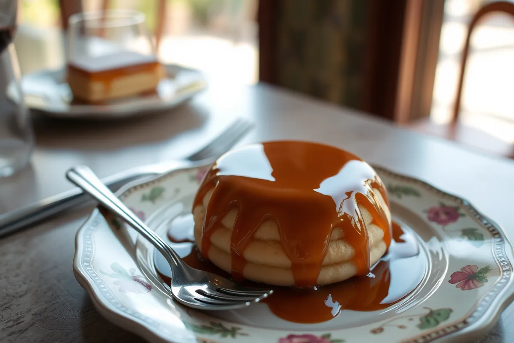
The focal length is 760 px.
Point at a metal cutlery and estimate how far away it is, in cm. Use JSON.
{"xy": [182, 274], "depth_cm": 45.0}
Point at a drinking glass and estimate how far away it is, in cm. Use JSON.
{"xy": [107, 34], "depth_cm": 78.8}
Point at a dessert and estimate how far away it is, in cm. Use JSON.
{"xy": [291, 215], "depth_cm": 44.3}
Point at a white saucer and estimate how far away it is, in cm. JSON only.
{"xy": [62, 105], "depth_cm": 72.0}
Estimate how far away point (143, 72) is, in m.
0.754
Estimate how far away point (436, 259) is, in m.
0.471
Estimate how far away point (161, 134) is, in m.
0.711
